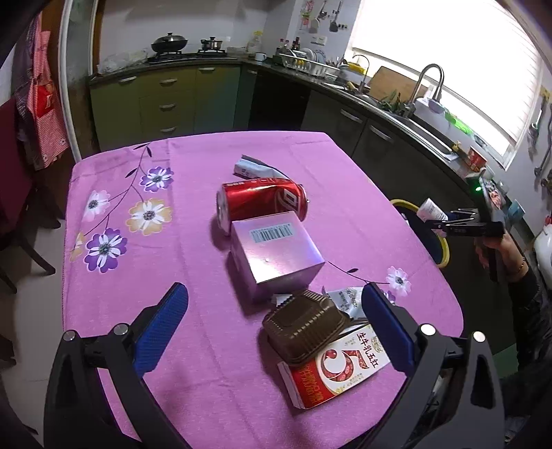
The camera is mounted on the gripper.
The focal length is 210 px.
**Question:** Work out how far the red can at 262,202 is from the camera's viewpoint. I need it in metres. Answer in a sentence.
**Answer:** Measured from the camera, the red can at 262,202 is 0.250 metres away.

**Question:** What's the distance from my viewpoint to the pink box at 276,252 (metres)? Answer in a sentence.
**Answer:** In this image, the depth of the pink box at 276,252 is roughly 0.209 metres.

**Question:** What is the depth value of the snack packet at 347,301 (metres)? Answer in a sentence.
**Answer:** Along the camera's viewing axis, the snack packet at 347,301 is 0.200 metres out.

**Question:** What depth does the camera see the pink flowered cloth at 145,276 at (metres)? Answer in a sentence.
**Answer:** The distance between the lens and the pink flowered cloth at 145,276 is 0.214 metres.

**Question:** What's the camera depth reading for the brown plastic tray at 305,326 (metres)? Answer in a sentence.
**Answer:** The brown plastic tray at 305,326 is at a depth of 0.152 metres.

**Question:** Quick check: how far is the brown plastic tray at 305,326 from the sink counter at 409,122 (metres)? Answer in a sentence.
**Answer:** The estimated distance from the sink counter at 409,122 to the brown plastic tray at 305,326 is 1.283 metres.

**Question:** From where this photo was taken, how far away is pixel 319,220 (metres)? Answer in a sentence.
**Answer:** In this image, the depth of pixel 319,220 is roughly 0.331 metres.

